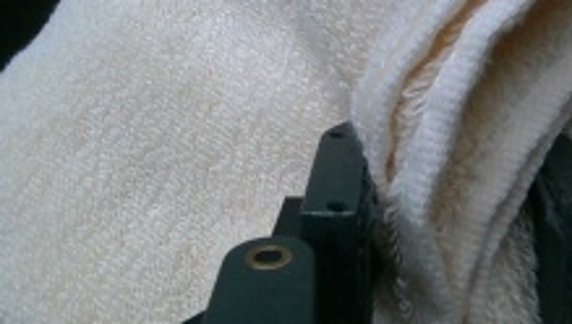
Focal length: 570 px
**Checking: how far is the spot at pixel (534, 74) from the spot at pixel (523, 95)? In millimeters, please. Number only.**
3

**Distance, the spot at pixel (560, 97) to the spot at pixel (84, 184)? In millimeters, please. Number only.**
110

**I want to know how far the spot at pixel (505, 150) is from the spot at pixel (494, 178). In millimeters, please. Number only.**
4

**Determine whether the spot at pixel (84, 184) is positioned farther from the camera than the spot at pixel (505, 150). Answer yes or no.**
Yes

